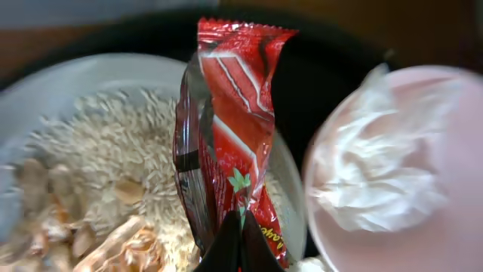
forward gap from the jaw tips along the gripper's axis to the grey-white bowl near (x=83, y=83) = 57 millimetres
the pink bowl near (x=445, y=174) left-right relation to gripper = Right
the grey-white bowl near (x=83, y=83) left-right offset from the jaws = Left 83 millimetres
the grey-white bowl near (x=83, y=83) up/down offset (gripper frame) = Up 41 millimetres
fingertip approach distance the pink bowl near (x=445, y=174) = 47 millimetres
